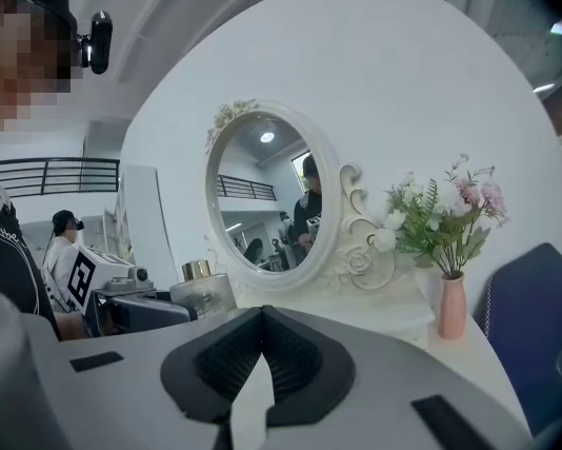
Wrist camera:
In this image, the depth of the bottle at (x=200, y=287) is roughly 14 cm.
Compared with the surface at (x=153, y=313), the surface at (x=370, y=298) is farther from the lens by 26 cm.
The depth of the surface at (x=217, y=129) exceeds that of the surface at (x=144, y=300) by 44 cm.
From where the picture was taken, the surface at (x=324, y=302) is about 42 cm away.
